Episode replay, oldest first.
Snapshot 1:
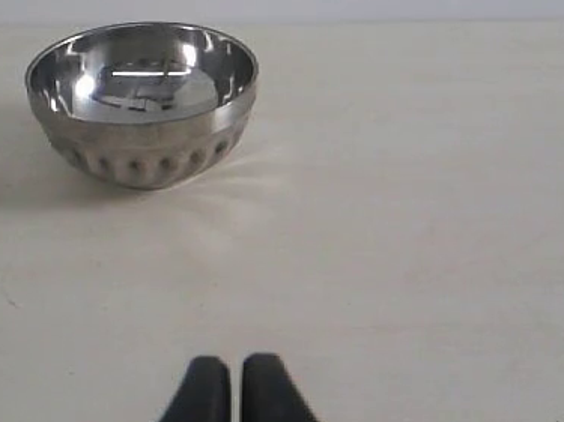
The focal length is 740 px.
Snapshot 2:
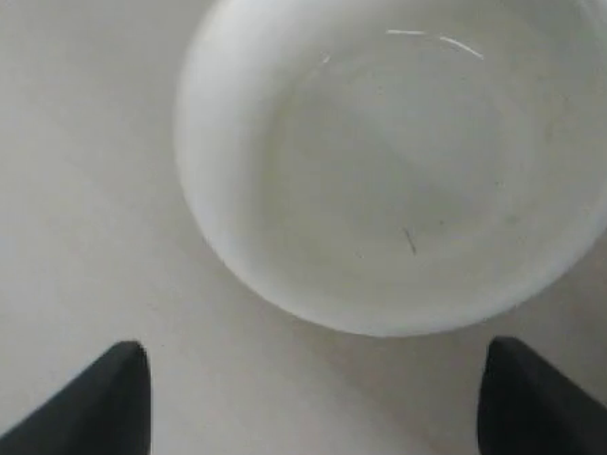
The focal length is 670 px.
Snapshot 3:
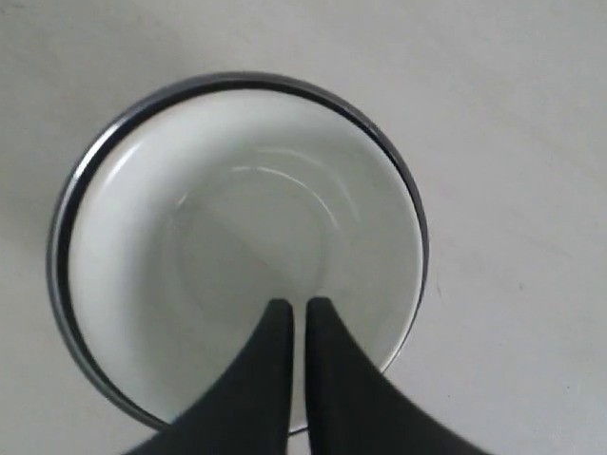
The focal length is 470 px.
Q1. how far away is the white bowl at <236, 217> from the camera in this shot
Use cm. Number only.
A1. 24.0

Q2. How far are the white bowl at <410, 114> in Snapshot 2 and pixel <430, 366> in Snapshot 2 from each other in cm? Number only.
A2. 8.7

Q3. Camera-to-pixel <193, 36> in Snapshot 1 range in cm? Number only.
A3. 48.0

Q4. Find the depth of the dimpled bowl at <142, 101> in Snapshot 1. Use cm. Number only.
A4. 46.1

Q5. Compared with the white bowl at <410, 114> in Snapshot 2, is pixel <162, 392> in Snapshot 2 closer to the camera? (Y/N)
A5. Y

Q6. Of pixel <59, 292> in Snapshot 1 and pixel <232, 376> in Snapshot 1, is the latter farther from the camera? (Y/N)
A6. N

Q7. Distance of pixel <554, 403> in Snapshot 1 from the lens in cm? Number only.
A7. 33.2

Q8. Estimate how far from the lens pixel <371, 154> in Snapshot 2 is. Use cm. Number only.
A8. 23.5

